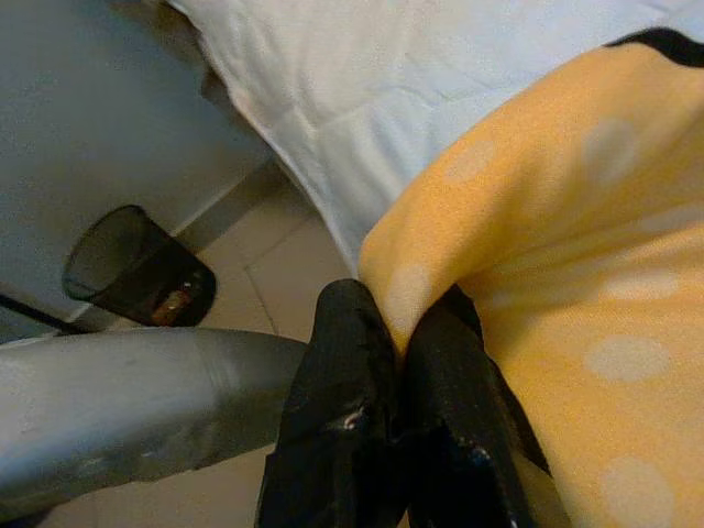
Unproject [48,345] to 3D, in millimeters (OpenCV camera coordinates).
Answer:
(-178, 50, 263)

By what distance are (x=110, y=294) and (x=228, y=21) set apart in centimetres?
77.7

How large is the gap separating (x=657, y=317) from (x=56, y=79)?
1101mm

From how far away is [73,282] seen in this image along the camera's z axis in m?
1.040

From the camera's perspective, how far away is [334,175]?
0.285 metres

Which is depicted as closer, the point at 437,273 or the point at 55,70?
the point at 437,273

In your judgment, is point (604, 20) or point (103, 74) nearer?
point (604, 20)

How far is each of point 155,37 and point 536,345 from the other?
102.9 cm

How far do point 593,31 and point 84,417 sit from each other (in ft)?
1.002

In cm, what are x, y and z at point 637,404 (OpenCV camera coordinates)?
(5.3, 2.7, 8.3)

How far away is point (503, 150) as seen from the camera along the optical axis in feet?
0.243

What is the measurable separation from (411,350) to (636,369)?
5.0 cm

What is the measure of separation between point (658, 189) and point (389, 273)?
2.38 inches

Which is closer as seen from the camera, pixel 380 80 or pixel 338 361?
pixel 338 361

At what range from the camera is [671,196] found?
0.092 meters

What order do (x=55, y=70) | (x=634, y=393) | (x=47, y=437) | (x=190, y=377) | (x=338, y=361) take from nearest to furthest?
(x=338, y=361)
(x=634, y=393)
(x=47, y=437)
(x=190, y=377)
(x=55, y=70)

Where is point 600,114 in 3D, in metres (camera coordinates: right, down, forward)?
(0.043, -0.025, 0.077)

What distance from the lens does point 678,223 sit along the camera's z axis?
0.309ft

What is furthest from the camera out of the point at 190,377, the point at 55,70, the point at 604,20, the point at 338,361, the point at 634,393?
the point at 55,70

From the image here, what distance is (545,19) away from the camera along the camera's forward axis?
188 millimetres

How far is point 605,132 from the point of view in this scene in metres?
0.077

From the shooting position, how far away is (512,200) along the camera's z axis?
0.242 ft

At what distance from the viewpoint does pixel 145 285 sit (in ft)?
3.413
